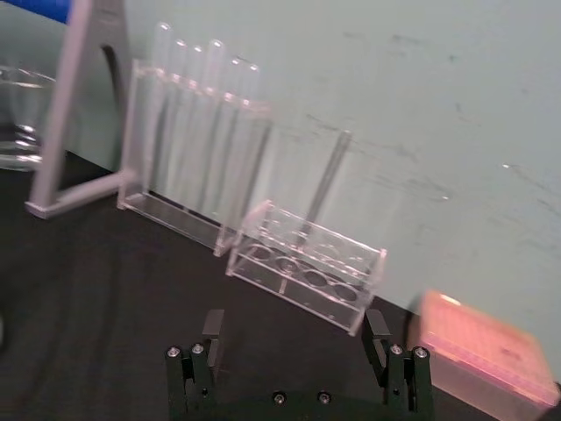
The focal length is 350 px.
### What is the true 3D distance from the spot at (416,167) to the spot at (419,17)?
Roughly 0.147 m.

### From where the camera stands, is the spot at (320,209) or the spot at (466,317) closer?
The spot at (466,317).

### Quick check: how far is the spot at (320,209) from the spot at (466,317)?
Roughly 0.201 m.

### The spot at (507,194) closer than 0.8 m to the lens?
Yes.

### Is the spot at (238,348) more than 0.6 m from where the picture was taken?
No.

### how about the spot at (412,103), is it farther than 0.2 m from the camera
Yes.

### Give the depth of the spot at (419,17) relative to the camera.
Roughly 0.331 m.

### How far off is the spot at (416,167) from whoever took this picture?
Roughly 0.376 m.

